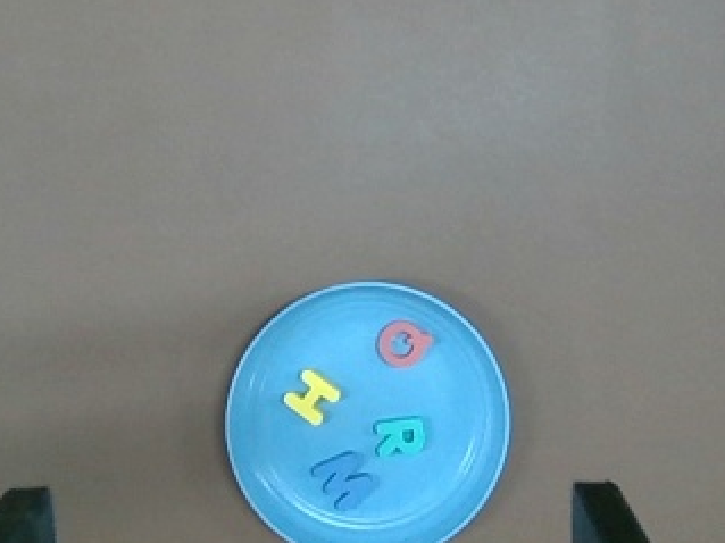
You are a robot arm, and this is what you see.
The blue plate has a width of 7.8 inches.
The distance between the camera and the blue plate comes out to 24.8 inches.
